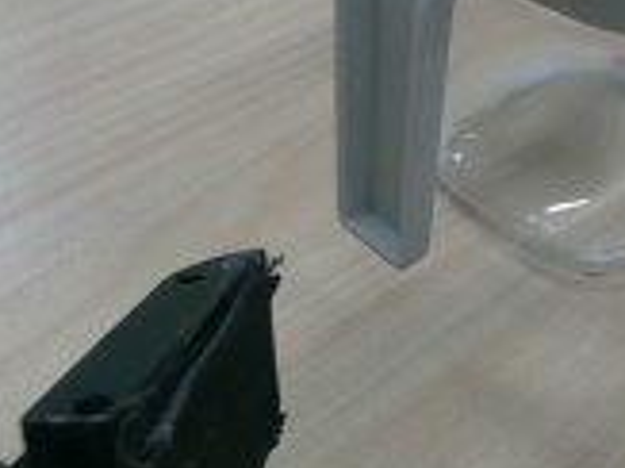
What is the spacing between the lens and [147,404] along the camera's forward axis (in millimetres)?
73

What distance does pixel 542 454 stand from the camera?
0.16 m

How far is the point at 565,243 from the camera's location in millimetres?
197

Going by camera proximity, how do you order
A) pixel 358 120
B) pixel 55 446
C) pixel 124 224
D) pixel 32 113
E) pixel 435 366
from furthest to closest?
pixel 32 113 > pixel 124 224 > pixel 435 366 > pixel 358 120 > pixel 55 446

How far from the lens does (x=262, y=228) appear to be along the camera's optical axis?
212 mm

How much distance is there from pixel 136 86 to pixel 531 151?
0.378 feet

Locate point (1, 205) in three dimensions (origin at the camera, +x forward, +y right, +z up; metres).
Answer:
(0.224, -0.073, 0.007)

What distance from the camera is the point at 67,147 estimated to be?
0.782ft

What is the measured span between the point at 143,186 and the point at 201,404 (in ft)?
0.50

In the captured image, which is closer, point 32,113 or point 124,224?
point 124,224

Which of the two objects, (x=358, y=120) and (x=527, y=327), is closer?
(x=358, y=120)

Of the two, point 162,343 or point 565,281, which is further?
point 565,281

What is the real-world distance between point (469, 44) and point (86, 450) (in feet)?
0.71

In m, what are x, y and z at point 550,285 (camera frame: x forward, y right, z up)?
(0.191, 0.056, -0.012)

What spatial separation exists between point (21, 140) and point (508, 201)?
130 mm

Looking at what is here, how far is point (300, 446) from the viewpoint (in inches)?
6.65

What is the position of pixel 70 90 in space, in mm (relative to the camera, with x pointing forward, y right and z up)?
(256, -66, 41)

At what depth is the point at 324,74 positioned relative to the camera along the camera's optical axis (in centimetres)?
25.5

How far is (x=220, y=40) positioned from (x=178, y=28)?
15 millimetres

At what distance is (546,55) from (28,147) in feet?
0.49

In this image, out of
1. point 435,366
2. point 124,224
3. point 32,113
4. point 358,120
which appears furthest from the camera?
point 32,113

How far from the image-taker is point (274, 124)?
24.0 cm

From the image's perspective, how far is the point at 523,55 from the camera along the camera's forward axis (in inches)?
10.00
